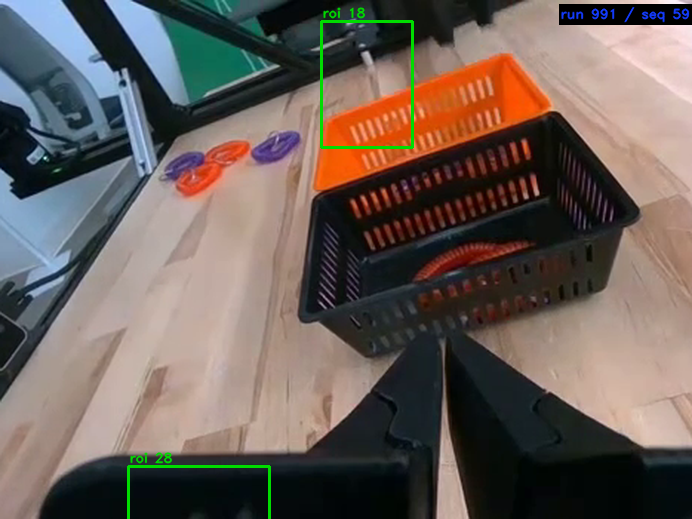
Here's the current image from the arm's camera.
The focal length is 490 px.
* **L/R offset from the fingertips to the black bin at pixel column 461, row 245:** 2.8cm right
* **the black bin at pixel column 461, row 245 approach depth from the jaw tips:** 19.1cm
